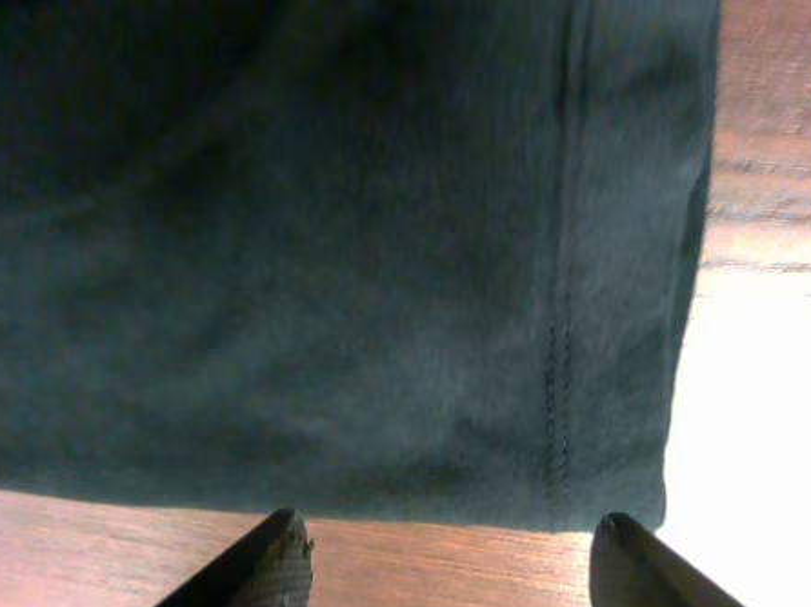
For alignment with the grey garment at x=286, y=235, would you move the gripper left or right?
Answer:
Pretty sure it's left.
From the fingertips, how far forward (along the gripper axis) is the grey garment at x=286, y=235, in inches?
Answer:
The grey garment at x=286, y=235: 2.2 in.
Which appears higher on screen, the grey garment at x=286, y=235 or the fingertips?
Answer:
In the photo, the grey garment at x=286, y=235 appears higher than the fingertips.
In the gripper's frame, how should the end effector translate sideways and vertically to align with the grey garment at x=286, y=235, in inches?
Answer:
It's 1.4 in left and 1.4 in up.
